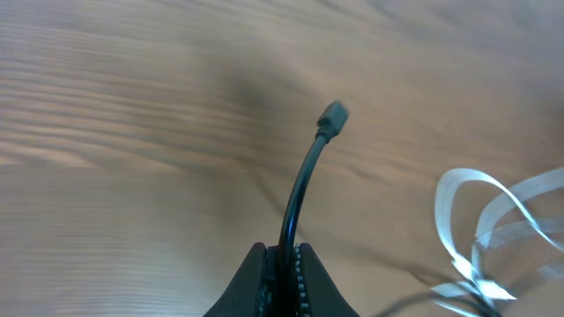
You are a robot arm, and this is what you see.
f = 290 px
Q: depth of the surface at column 394, row 243
Measure in centimetres. Round it. Answer in JSON.
A: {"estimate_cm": 28}
Q: Is the surface at column 421, row 85 farther from the camera than the surface at column 70, row 182, or is it the other way around? Answer in JSON.
A: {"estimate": "surface at column 421, row 85"}
Q: Work out whether the surface at column 225, row 157 or the surface at column 550, row 56 is the more distant one. Answer in JSON.
A: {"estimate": "surface at column 550, row 56"}
Q: how far away is the surface at column 378, row 25 from the camera in this shot
Measure in centimetres. Round it. Answer in JSON.
A: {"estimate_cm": 37}
Q: Report the depth value at the surface at column 456, row 24. Measure in centimetres. Round it. Answer in JSON.
A: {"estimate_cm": 40}
Q: Give an estimate of the distance between the surface at column 421, row 85 and the surface at column 456, row 24. Measure in centimetres. Round it. Answer in JSON.
A: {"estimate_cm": 13}
